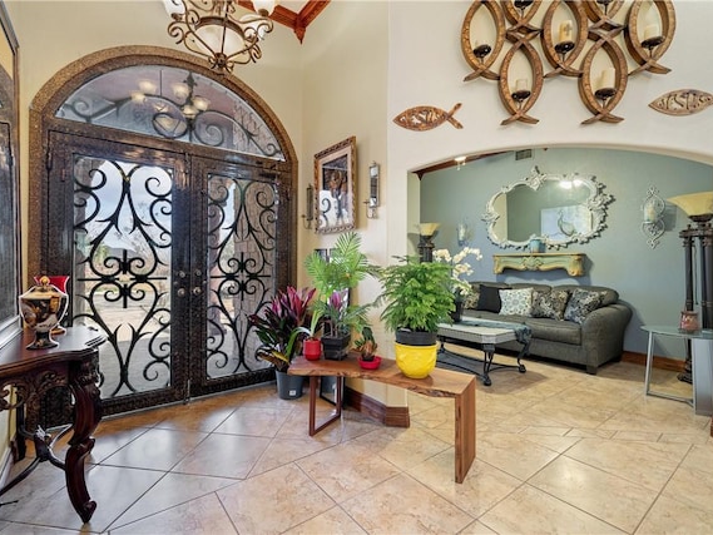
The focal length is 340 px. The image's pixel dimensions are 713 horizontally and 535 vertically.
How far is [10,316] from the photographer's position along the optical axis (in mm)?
1834

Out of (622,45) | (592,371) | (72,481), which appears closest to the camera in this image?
(72,481)

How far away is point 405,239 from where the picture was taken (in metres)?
2.75

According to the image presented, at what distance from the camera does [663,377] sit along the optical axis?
3937 millimetres

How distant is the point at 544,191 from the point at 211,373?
5.40 m

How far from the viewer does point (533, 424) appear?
2.79 meters

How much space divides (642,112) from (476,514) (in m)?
2.81

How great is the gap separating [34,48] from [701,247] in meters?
6.14

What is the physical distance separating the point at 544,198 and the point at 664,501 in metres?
4.51

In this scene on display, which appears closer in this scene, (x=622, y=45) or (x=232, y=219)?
(x=622, y=45)

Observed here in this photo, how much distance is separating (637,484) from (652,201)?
390 centimetres

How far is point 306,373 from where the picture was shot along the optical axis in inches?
92.5

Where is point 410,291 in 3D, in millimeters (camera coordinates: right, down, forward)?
(333, 148, 2151)

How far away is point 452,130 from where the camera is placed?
2.68 metres

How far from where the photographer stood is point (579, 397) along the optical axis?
11.0 ft

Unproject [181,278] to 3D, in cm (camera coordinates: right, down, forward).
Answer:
(-157, 10, 300)

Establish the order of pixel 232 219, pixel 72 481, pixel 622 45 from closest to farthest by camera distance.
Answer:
pixel 72 481, pixel 622 45, pixel 232 219

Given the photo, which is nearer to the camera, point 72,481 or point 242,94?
point 72,481

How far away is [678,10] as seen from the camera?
95.7 inches

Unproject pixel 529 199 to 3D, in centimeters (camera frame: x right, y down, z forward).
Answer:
(281, -111, 567)

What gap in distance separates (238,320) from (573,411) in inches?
125

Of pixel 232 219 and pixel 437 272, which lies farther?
pixel 232 219

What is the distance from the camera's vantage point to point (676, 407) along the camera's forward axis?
3.10 meters
